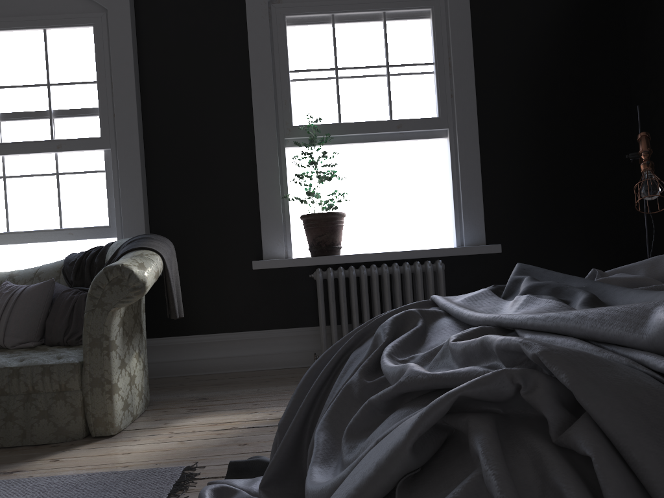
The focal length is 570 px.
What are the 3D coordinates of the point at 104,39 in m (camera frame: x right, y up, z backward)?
(-1.84, 1.79, -4.66)

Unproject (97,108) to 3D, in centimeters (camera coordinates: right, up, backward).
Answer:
(-191, 124, -469)

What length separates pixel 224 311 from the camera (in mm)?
4812

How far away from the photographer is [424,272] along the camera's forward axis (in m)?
4.62

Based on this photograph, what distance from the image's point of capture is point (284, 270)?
15.9 ft

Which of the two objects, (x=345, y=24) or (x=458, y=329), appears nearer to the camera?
(x=458, y=329)

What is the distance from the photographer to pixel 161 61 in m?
4.79

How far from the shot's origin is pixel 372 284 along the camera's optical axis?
15.0 ft

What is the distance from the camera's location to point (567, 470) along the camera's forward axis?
0.74 meters

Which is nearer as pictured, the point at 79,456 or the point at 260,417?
the point at 79,456

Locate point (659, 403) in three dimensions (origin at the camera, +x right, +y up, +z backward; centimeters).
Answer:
(45, -20, -79)

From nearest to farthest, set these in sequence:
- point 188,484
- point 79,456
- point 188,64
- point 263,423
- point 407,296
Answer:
point 188,484 < point 79,456 < point 263,423 < point 407,296 < point 188,64

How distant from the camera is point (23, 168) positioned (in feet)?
15.5

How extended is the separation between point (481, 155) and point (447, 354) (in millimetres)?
3907

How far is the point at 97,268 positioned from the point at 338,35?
105 inches

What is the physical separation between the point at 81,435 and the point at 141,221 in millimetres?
1987

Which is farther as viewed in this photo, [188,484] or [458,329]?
[188,484]

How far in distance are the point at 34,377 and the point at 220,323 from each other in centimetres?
183

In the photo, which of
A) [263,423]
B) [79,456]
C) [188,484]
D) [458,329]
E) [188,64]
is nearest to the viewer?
[458,329]

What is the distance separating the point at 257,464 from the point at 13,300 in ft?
7.48

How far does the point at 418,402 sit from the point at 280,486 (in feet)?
3.60

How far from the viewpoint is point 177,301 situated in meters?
3.79

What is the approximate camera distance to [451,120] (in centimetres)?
477
